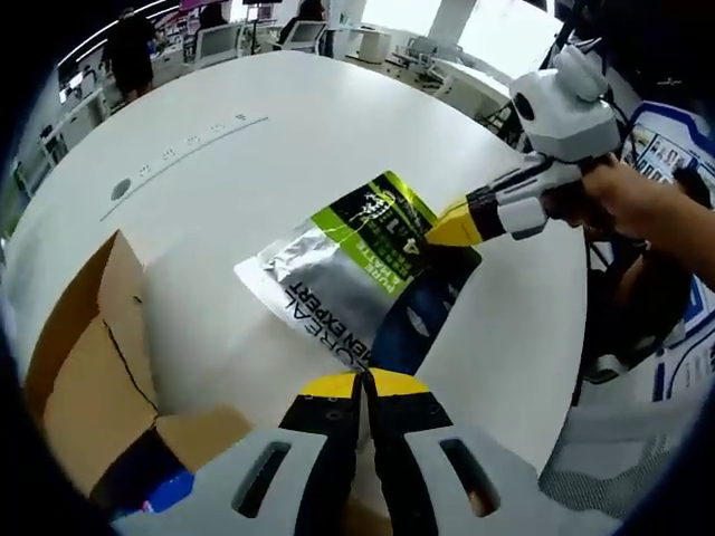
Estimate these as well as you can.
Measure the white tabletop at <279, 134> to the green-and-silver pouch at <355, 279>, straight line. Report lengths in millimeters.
247 millimeters.
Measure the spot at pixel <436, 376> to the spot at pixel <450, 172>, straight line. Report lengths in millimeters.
263 millimeters.
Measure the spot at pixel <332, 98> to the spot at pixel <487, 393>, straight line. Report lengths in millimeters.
484 millimeters.
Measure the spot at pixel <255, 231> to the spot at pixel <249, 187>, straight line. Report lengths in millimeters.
60 millimeters.
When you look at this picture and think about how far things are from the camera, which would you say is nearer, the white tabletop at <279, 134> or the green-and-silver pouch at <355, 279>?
The green-and-silver pouch.
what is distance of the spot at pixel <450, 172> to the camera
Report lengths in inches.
11.7 inches.
